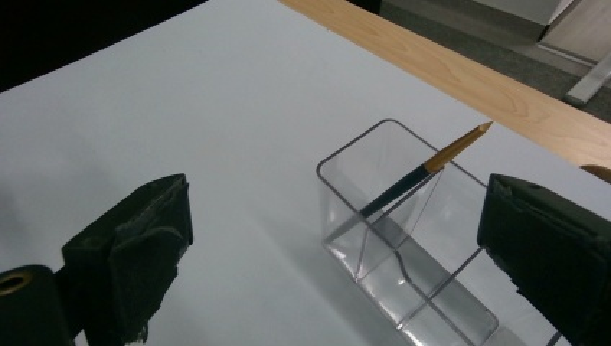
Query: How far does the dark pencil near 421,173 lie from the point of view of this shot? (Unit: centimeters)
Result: 17.3 centimeters
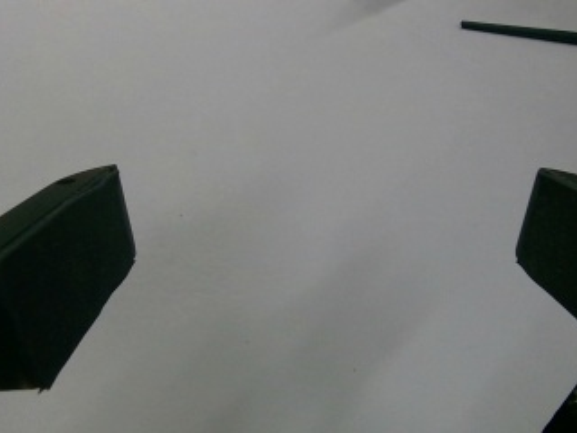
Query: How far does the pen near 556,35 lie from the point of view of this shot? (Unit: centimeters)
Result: 30.3 centimeters
